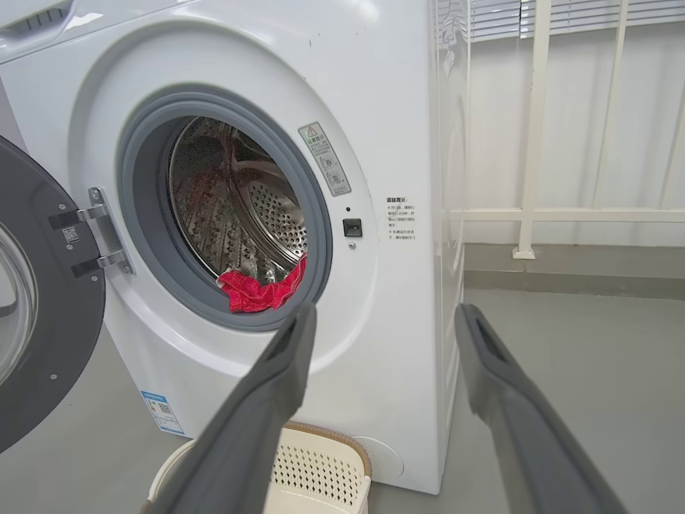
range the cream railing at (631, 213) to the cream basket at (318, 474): 113.0 cm
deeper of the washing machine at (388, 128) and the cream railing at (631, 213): the cream railing
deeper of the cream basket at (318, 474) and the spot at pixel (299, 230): the spot at pixel (299, 230)
